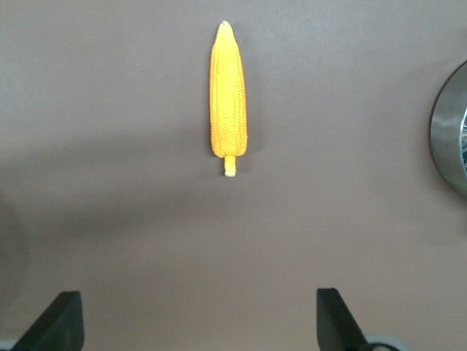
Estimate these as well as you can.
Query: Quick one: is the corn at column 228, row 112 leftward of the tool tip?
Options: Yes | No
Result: No
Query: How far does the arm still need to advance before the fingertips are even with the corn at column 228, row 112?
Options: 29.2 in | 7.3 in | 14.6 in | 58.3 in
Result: 14.6 in
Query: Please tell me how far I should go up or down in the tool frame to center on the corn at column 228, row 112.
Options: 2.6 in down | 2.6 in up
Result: 2.6 in up
